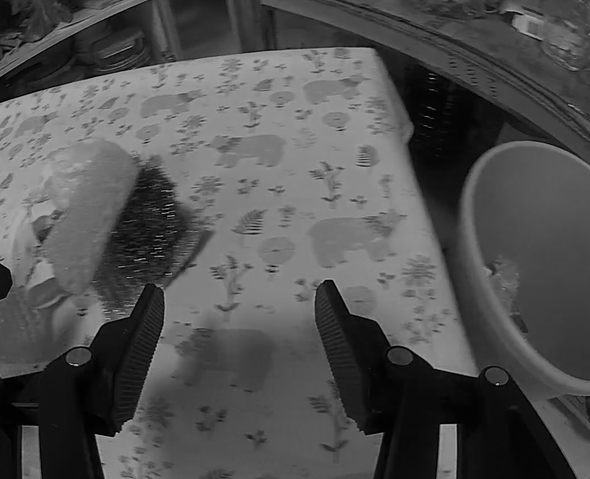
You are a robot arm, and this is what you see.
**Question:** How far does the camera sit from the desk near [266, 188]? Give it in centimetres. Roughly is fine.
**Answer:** 25 cm

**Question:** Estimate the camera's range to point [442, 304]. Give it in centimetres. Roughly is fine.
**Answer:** 19 cm

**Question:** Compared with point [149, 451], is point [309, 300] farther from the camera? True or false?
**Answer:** true

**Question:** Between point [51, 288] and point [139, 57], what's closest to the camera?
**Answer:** point [51, 288]

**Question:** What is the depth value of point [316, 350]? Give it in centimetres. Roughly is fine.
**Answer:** 19 cm

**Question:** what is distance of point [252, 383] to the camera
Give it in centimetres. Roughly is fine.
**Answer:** 18 cm

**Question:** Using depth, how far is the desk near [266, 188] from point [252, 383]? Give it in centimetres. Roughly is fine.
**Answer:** 14 cm

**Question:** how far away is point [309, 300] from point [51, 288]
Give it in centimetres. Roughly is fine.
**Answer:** 16 cm

